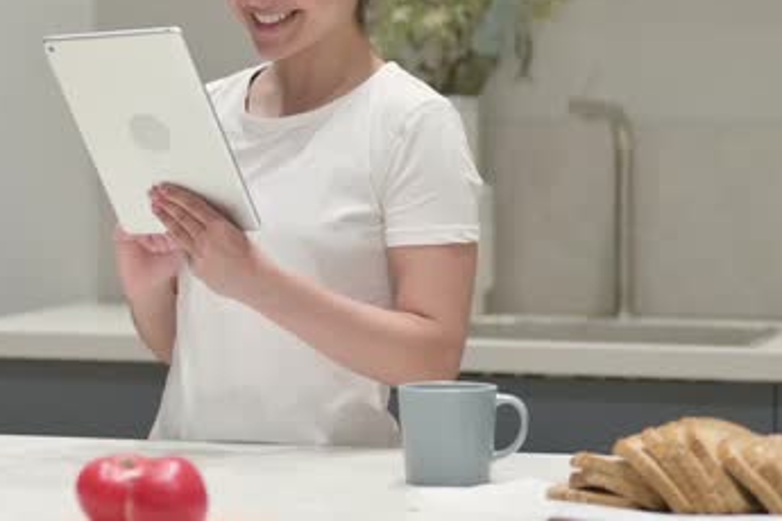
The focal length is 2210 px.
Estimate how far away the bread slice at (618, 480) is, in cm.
195.2
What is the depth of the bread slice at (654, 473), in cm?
190.0
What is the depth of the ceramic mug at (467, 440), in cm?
211.9
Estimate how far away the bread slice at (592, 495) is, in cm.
197.5
